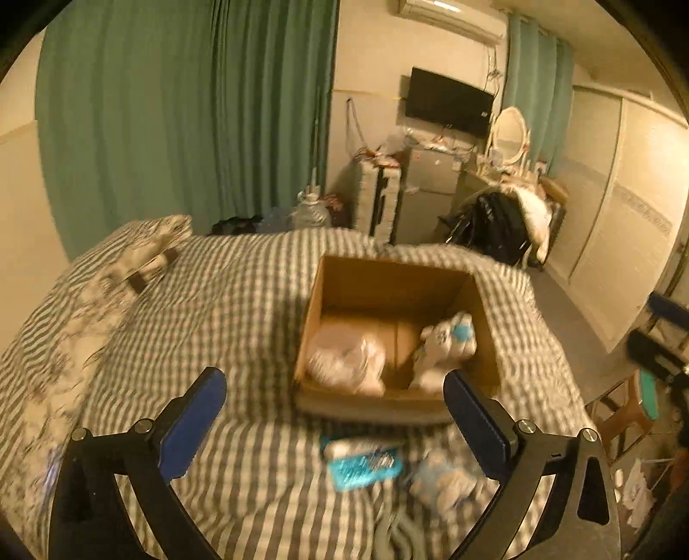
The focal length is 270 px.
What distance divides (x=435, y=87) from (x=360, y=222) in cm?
124.5

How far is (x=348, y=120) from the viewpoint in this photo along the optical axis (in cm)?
168.7

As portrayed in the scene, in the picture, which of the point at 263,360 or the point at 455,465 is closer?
the point at 455,465

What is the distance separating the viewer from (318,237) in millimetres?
514

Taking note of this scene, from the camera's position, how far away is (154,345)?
1.231ft

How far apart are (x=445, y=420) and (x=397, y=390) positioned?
77mm

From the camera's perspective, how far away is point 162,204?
1.145 meters

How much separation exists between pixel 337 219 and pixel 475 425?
6.157ft

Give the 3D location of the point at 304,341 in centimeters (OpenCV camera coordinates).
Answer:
(-2.9, 4.7, 26.0)

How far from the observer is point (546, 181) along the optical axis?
1.624m

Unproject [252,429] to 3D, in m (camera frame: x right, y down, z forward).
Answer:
(-0.090, 0.149, 0.256)

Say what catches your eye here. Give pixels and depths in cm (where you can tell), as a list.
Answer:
- clear cotton-swab jar [340,358]
- stool [629,409]
- cotton-pad bag [444,483]: 20.5 cm
- blue packet [364,465]: 25.3 cm
- blue star [448,340]: 28.4 cm
- cardboard box [489,328]: 27.2 cm

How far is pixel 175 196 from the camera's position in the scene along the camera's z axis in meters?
1.277

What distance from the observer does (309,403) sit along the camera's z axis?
0.250 metres

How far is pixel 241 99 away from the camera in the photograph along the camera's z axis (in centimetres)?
153.0

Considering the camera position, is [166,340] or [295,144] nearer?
[166,340]

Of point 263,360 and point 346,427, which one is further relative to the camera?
point 263,360

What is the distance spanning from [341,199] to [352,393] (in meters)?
1.914
